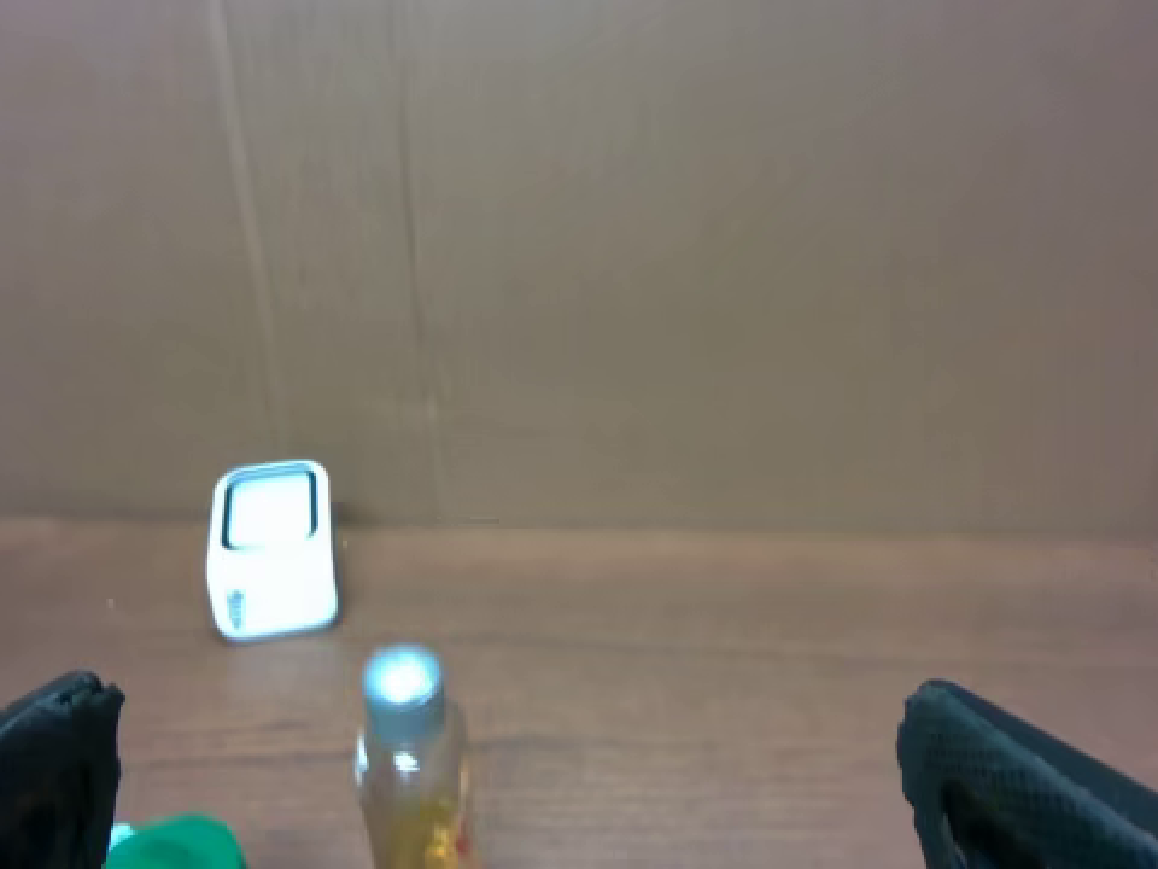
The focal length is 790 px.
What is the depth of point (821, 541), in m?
0.68
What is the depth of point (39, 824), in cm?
8.1
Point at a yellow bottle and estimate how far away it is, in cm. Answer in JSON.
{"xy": [408, 759], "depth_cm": 29.8}
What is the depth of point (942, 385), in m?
0.62
